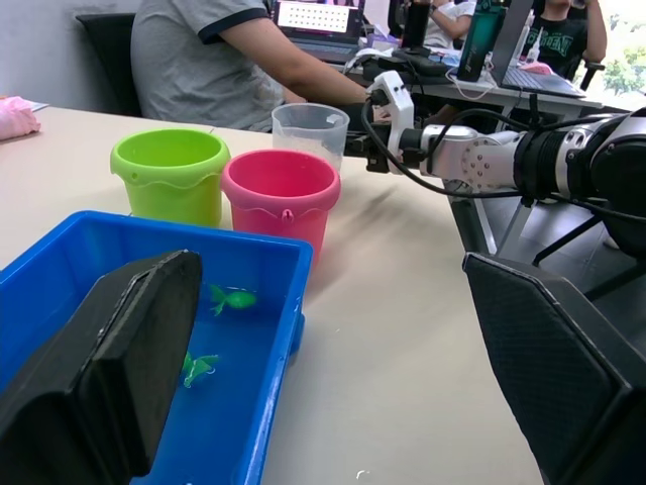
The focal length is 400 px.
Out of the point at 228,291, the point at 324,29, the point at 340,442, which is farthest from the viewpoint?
the point at 324,29

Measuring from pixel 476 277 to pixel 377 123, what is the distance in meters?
0.426

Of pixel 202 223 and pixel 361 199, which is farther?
pixel 361 199

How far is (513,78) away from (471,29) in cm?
19.9

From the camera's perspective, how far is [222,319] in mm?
327

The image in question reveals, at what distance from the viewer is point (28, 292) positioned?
0.886ft

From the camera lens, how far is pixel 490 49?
3.413ft

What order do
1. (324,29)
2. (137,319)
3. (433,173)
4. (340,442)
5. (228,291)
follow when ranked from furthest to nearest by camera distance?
(324,29) → (433,173) → (228,291) → (340,442) → (137,319)

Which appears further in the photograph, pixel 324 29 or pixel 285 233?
pixel 324 29

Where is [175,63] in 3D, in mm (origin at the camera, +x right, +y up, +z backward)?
(-334, 415, -914)

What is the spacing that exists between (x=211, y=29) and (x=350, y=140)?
1.689 ft

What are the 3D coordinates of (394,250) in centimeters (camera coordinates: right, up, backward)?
(8.4, -0.8, -45.1)

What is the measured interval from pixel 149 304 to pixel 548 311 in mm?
68

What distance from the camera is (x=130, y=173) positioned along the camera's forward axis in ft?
1.169

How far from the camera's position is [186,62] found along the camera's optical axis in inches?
36.01

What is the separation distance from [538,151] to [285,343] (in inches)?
12.19

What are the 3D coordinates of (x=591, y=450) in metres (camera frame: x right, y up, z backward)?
(0.043, -0.032, -0.061)

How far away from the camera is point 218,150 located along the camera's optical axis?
42.3 cm

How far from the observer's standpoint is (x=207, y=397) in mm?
265

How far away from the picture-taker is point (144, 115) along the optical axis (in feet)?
3.263

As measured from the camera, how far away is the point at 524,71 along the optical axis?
1.220 m

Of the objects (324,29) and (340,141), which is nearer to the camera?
(340,141)

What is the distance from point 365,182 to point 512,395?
0.537m
